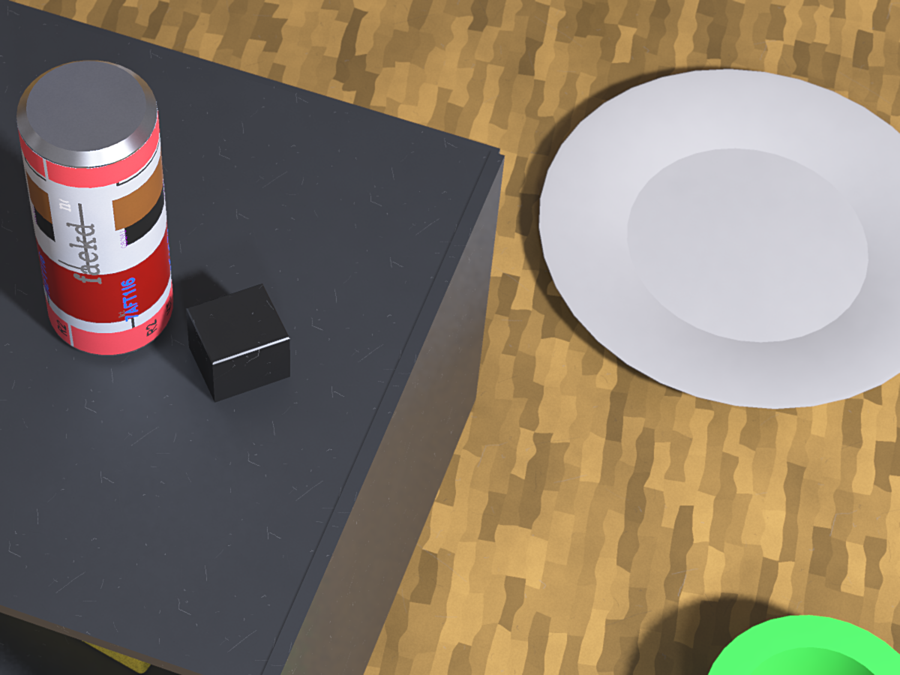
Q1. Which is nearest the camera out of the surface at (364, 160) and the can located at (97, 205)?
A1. can located at (97, 205)

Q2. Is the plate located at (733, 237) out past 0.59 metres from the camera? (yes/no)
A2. yes

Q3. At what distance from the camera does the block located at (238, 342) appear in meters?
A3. 0.904

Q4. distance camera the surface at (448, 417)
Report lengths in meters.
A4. 1.093

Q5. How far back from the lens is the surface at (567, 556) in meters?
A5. 1.122

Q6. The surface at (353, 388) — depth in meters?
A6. 0.930

